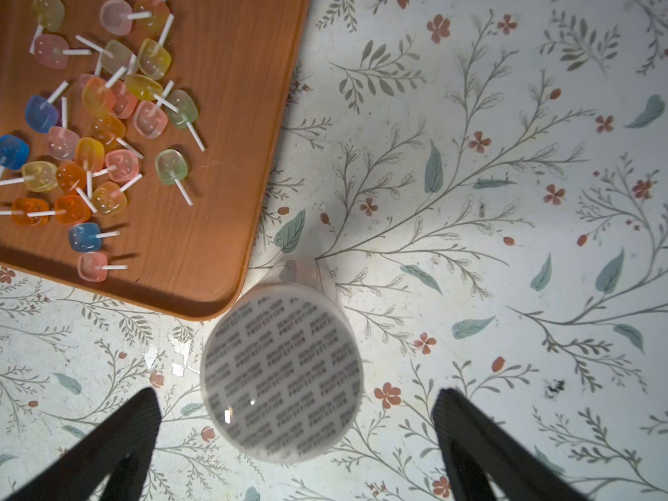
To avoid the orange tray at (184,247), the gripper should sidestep right.
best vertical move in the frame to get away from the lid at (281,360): down
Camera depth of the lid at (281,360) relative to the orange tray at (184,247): closer.
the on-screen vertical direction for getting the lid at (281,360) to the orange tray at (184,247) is up
